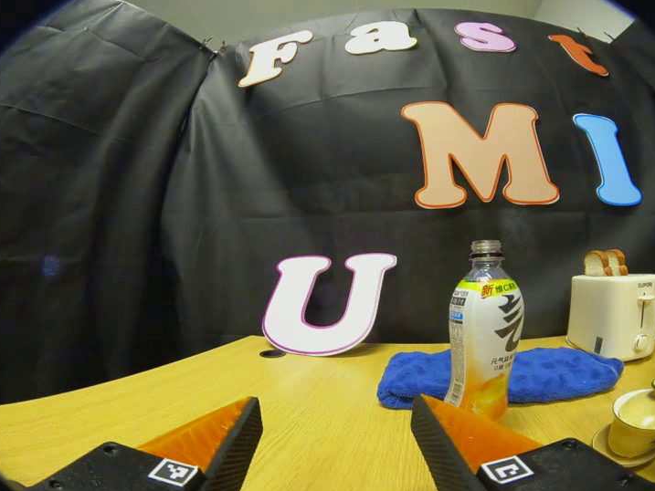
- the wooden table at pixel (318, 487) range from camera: 14.3cm.
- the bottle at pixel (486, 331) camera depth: 18.4cm.
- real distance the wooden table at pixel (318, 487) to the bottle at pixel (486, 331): 18.6cm.
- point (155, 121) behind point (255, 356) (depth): 14.5cm.
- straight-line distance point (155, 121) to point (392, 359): 93.1cm.
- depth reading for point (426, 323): 60.8cm.
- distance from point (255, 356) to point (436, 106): 76.0cm.
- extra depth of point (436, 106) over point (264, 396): 25.5cm.
